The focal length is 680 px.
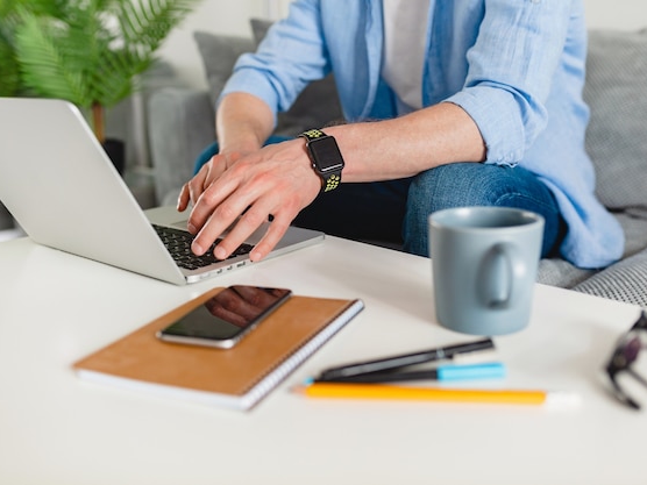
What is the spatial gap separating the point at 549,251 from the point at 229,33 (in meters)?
1.73

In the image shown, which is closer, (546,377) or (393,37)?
(546,377)

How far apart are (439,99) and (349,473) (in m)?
0.86

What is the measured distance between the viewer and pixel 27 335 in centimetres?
58

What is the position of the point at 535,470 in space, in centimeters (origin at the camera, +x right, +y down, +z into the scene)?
(12, 13, 38)

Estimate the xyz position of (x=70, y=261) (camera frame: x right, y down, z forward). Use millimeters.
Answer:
(-292, 22, 782)

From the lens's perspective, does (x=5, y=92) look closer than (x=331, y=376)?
No

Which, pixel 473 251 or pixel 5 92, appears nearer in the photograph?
pixel 473 251

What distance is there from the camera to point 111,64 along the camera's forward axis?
2.17 metres

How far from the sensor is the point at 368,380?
0.46m

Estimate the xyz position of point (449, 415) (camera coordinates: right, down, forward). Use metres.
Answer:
(0.08, 0.11, 0.43)

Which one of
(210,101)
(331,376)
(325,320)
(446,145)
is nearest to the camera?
(331,376)

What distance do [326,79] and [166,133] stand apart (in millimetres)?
505

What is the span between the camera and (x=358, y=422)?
0.42 m

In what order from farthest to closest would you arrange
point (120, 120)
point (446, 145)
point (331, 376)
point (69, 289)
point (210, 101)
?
1. point (120, 120)
2. point (210, 101)
3. point (446, 145)
4. point (69, 289)
5. point (331, 376)

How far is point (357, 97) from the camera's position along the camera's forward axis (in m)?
1.29

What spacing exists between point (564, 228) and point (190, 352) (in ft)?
2.48

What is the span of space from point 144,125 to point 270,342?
2304 millimetres

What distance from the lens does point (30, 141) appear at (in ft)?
2.12

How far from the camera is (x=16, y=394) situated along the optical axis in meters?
0.48

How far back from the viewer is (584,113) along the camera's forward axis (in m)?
1.14

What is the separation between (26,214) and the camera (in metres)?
0.81

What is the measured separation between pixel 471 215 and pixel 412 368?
155 millimetres
